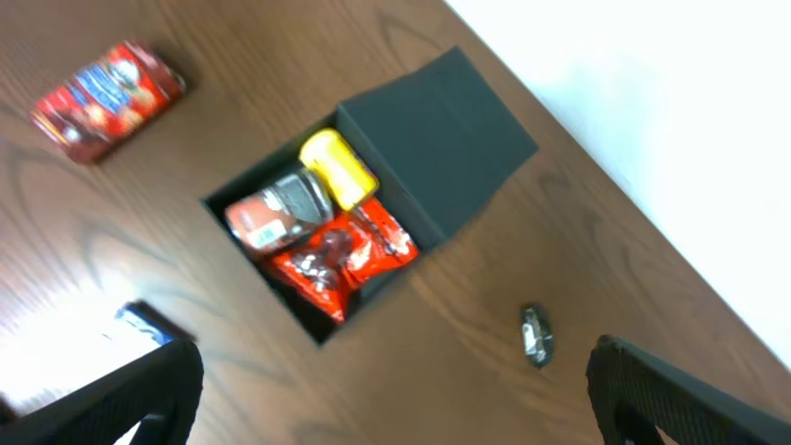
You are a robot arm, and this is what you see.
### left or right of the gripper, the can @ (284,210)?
left

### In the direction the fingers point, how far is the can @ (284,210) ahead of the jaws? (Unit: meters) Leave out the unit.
0.320

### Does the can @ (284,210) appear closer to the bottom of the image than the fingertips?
no

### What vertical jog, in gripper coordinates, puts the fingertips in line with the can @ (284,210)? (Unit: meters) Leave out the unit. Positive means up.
-0.097

